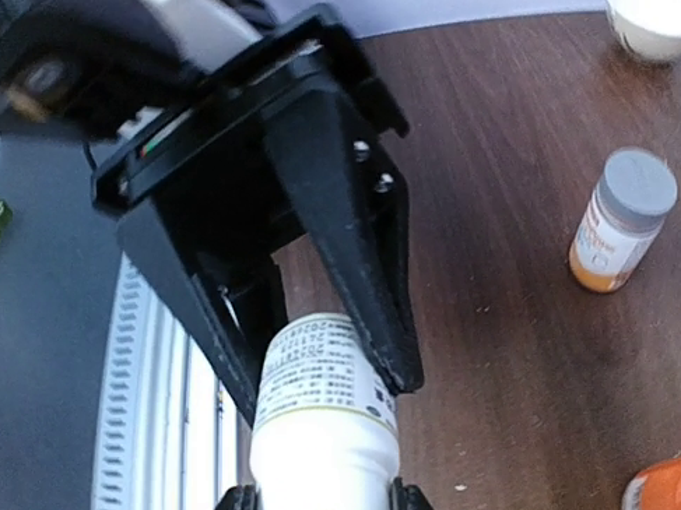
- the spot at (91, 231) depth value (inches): 18
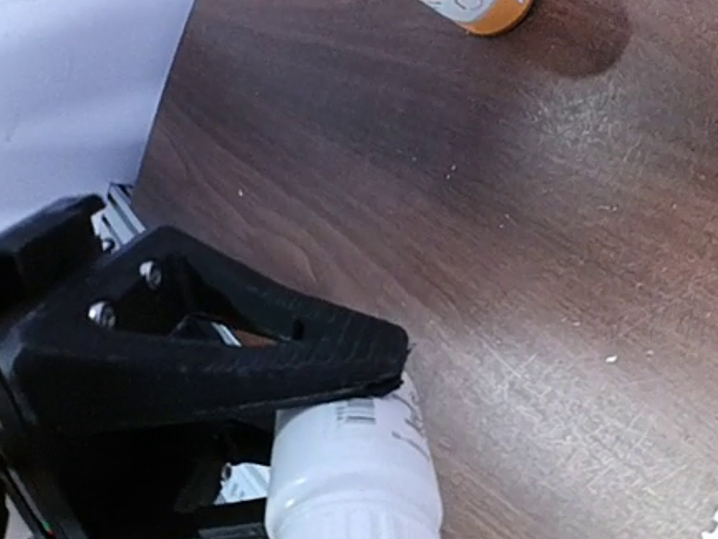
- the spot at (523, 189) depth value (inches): 11
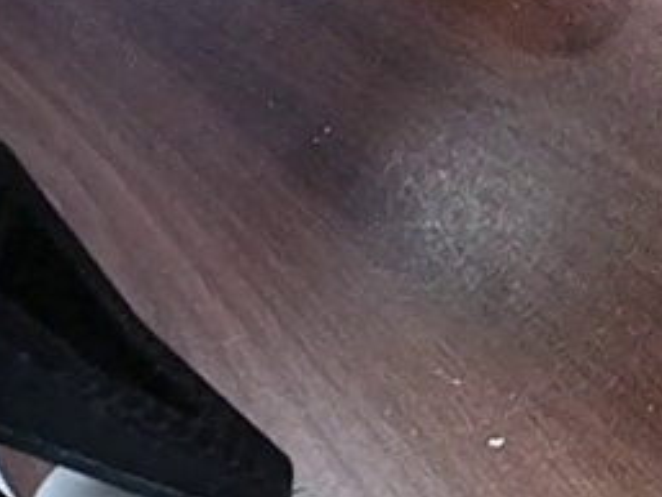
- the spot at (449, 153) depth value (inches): 12
